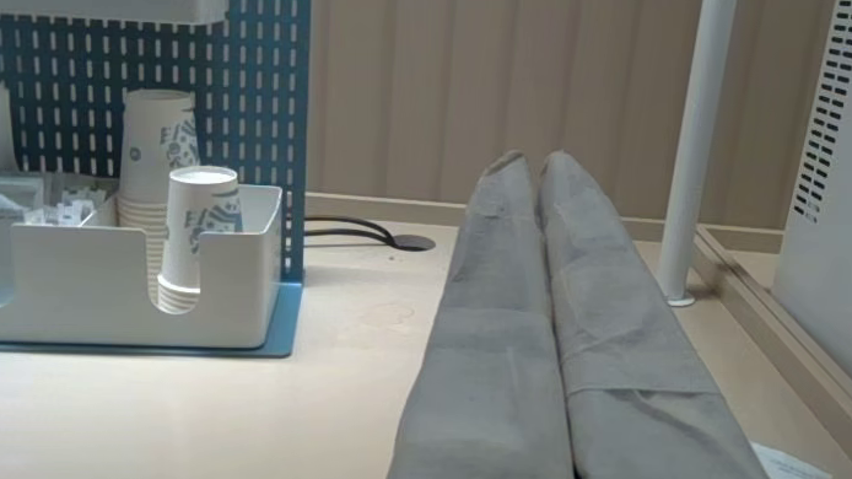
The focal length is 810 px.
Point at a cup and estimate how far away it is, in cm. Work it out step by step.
Position in the image: (205, 194)
Edge pixels: (167, 224), (240, 231)
Size in the image = √((240 - 167)² + (231 - 224)²) = 73 px
True size ≈ 5.4 cm
Distance from the camera = focal length × true size / size in the image = 810 × 5.4 / 73 = 59.9 cm
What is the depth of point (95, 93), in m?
0.711
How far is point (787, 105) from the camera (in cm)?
101.0
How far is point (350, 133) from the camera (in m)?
1.006
